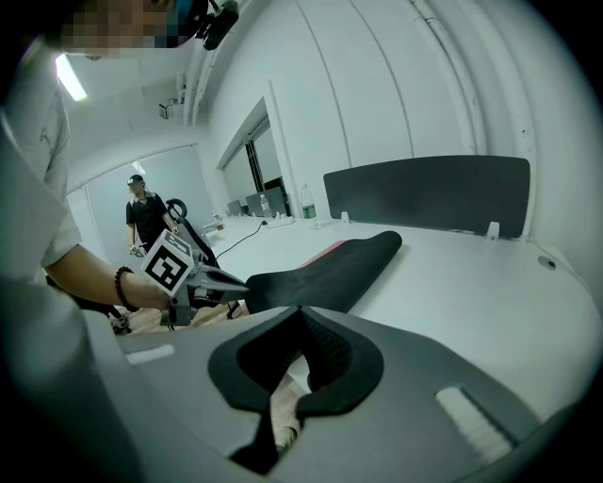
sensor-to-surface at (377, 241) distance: 35.6 cm
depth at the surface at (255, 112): 102.9 cm
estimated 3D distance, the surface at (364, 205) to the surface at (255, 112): 130.8 cm
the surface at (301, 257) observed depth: 47.1 cm
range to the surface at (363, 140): 55.4 cm
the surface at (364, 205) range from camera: 57.9 cm
